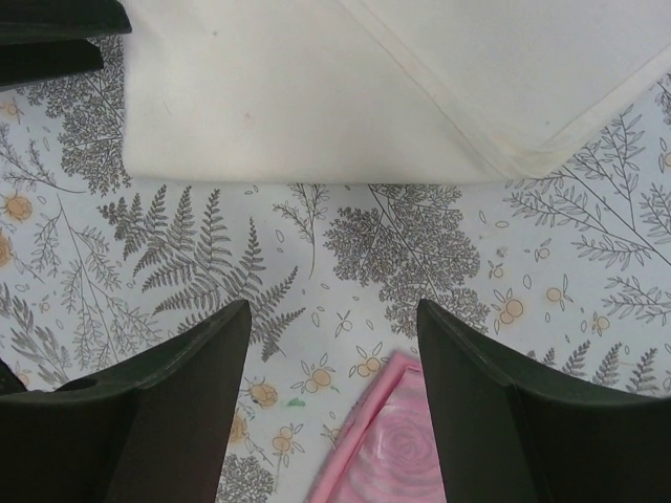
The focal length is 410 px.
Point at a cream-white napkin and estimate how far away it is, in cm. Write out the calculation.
Pixel: (325, 91)
Endpoints: (125, 91), (642, 91)
Size in the image = 642 - 125 = 517 px
Actual size: about 28.6 cm
Distance from the camera = focal length * actual size / size in the image = 410 * 28.6 / 517 = 22.7 cm
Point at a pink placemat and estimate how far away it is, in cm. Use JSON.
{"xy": [383, 460], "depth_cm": 26.6}
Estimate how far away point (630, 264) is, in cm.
23.8
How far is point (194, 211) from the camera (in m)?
0.27
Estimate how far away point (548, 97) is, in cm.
22.9
